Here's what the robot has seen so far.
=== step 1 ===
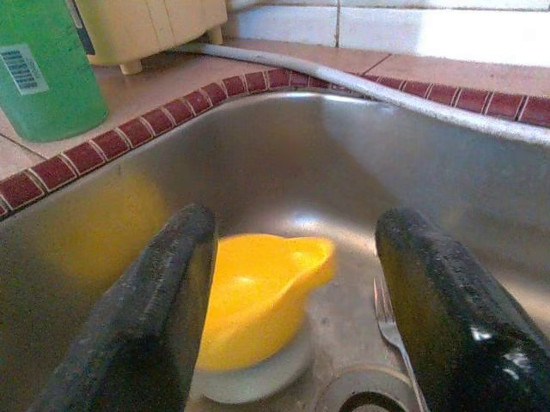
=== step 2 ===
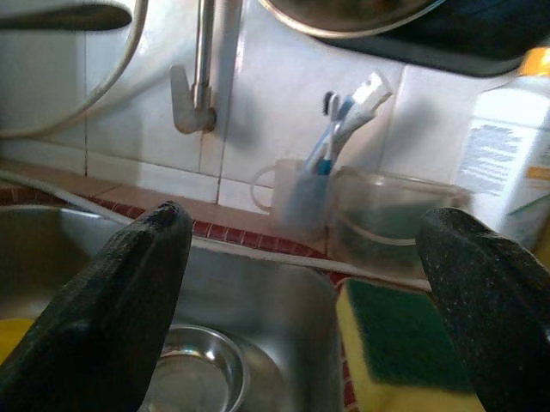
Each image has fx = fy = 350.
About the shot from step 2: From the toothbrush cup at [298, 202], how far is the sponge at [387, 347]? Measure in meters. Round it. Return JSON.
{"estimate_m": 0.19}

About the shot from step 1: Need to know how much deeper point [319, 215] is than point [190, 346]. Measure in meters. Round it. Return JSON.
{"estimate_m": 0.25}

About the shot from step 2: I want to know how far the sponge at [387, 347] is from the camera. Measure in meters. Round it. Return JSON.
{"estimate_m": 0.20}

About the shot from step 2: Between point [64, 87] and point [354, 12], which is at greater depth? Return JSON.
{"estimate": "point [64, 87]"}

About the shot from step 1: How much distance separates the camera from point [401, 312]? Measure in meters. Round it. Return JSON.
{"estimate_m": 0.08}

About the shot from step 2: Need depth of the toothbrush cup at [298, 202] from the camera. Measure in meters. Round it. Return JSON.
{"estimate_m": 0.37}

